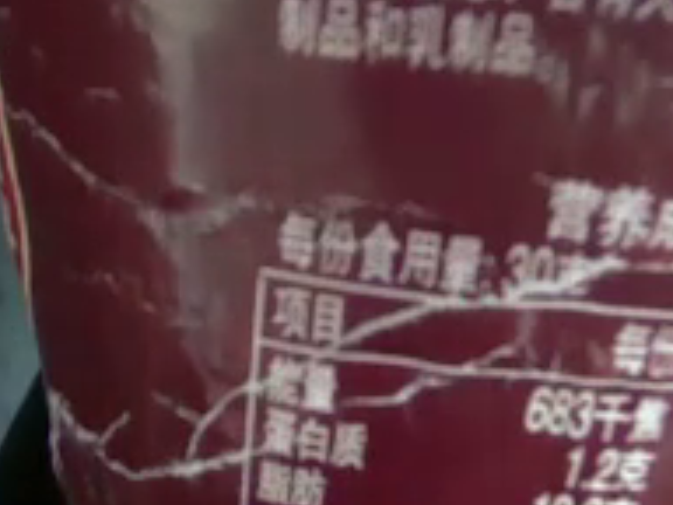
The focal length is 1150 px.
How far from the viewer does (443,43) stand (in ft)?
0.164

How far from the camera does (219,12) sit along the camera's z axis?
0.051 metres

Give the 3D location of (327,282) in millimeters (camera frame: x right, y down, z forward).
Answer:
(0, 1, 56)

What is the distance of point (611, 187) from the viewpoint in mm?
52

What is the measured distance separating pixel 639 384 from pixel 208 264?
0.022 metres

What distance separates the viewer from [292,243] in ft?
0.180

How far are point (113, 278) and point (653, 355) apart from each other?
0.027 m

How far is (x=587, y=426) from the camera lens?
5.8 cm

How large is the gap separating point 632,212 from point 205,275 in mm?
20

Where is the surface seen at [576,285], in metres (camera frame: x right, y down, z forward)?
(0.011, 0.002, 0.055)

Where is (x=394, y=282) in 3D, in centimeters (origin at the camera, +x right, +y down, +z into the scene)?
(0.3, 0.1, 5.5)

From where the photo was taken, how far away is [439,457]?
59 millimetres

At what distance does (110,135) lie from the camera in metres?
0.055

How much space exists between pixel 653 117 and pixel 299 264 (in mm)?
17

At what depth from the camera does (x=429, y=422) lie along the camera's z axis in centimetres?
5.8

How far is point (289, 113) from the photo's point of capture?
52 millimetres
